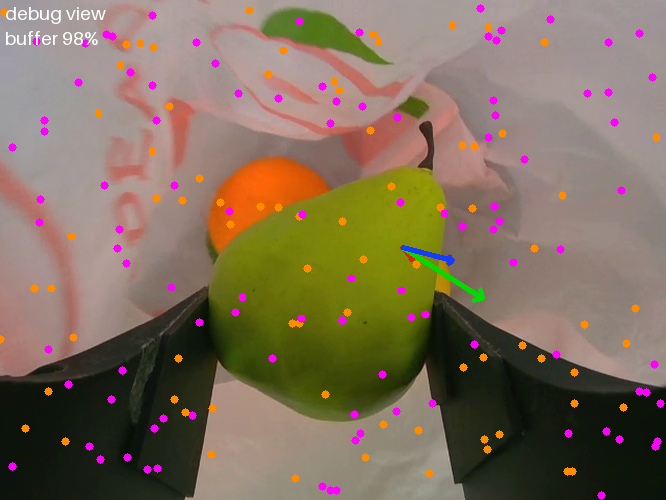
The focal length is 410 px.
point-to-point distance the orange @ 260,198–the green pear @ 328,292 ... 145 millimetres
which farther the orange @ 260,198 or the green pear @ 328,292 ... The orange
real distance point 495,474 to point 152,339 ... 81 millimetres
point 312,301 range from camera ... 106 millimetres
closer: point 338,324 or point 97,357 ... Point 97,357
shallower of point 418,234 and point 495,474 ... Point 495,474
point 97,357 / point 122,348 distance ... 6 millimetres
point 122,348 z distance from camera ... 87 millimetres
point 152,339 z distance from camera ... 92 millimetres
